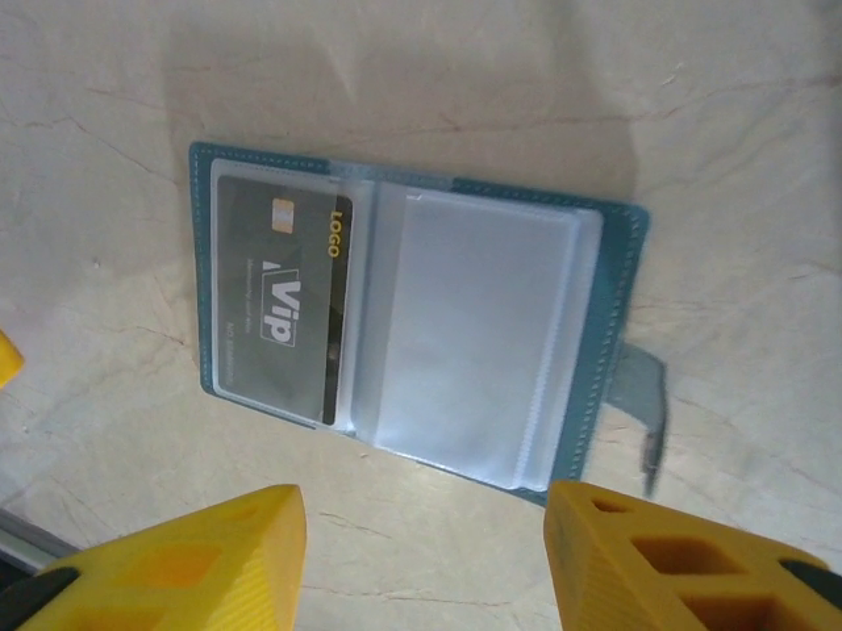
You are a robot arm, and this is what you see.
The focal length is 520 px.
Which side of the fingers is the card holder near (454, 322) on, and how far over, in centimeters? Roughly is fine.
About 1cm right.
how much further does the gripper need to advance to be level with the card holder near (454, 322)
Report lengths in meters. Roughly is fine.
0.08m or so.
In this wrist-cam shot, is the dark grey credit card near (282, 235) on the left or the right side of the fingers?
Left.
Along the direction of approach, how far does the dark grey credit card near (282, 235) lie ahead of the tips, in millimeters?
Approximately 105mm.
